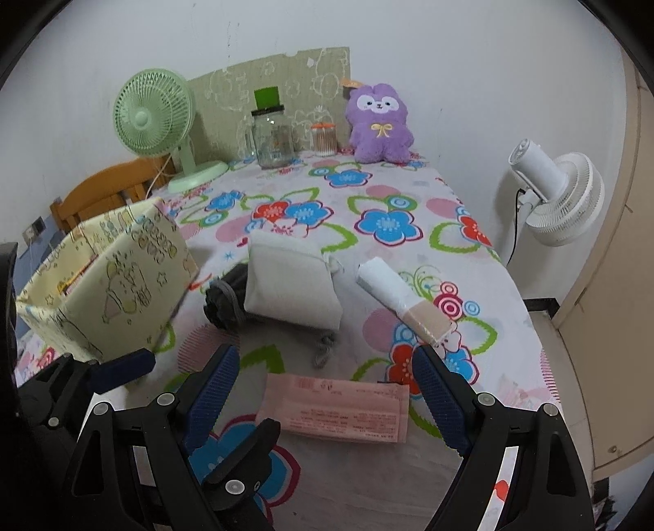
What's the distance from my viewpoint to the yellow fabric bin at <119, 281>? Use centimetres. It's 14.6 cm away.
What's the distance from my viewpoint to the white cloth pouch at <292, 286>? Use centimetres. It's 16.8 cm away.
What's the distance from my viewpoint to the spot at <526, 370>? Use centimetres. It's 13.7 cm away.
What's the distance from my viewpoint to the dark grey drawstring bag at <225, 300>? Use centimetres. It's 17.4 cm away.
